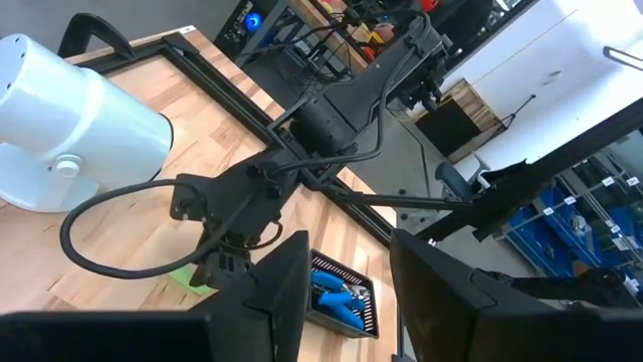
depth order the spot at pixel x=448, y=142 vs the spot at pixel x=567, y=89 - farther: The spot at pixel x=448, y=142.
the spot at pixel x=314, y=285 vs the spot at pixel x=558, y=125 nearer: The spot at pixel x=314, y=285.
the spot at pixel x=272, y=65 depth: 2.63m.
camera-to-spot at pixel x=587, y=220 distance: 4.28m.
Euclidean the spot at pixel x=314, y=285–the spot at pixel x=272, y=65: 2.41m.
